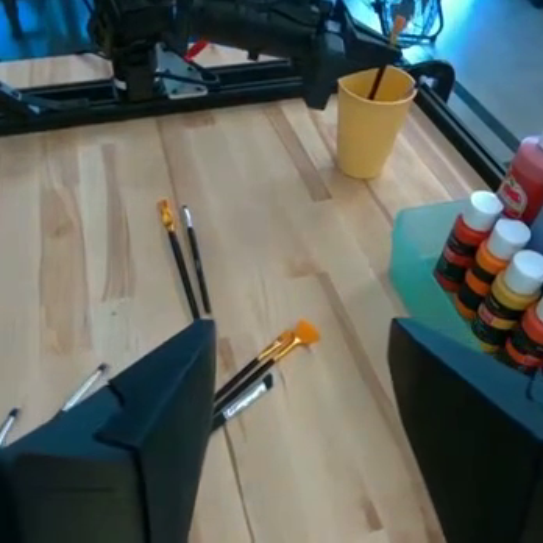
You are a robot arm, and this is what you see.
Input: Which way is the paintbrush at pixel (166, 212), left or right of the gripper jaws?
Output: Going by the photo, left.
Input: Measured only along the gripper's pointing direction, how far away from the fingertips is the paintbrush at pixel (166, 212)?
Output: Approximately 0.413 meters.
